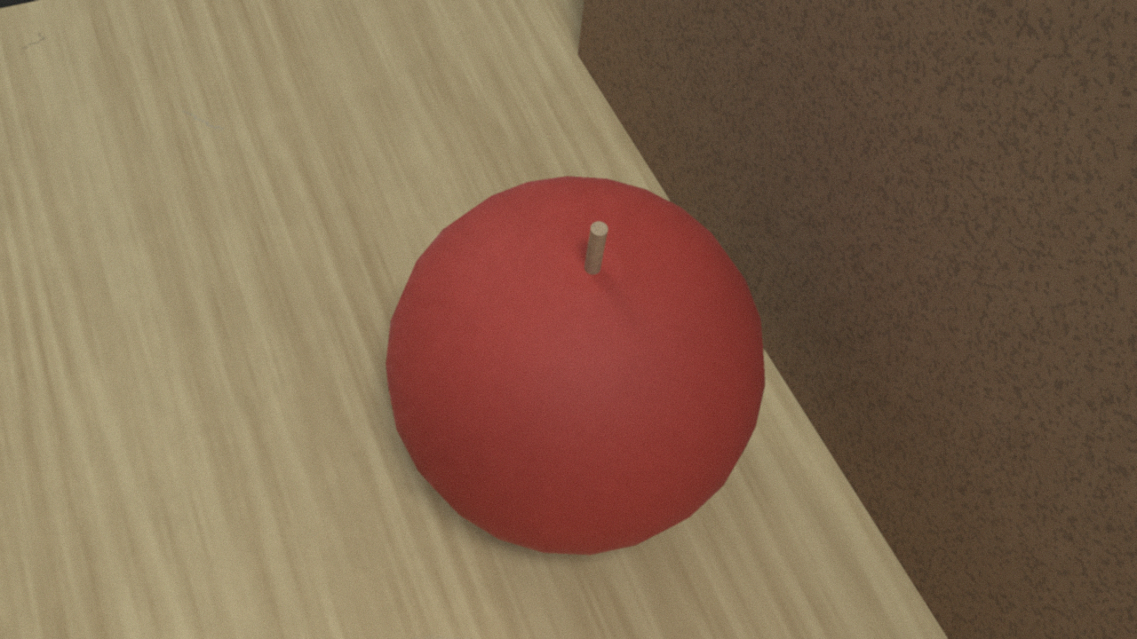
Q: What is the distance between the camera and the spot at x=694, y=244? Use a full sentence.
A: From the viewpoint of this photo, the spot at x=694, y=244 is 0.188 meters away.
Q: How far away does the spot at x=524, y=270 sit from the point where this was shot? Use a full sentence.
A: The spot at x=524, y=270 has a depth from the camera of 0.179 meters.
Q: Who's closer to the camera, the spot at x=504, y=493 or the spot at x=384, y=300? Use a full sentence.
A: Between the spot at x=504, y=493 and the spot at x=384, y=300, the one that comes first in depth is the spot at x=504, y=493.
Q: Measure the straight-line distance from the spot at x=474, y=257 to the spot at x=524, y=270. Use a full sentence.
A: The segment joining the spot at x=474, y=257 and the spot at x=524, y=270 has a length of 0.009 meters.
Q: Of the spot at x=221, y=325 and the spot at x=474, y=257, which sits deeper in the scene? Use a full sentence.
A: Between the spot at x=221, y=325 and the spot at x=474, y=257, the object deeper in the scene is the spot at x=221, y=325.
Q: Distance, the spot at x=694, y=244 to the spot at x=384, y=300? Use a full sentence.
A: The spot at x=694, y=244 and the spot at x=384, y=300 sit about 0.080 meters from each other.
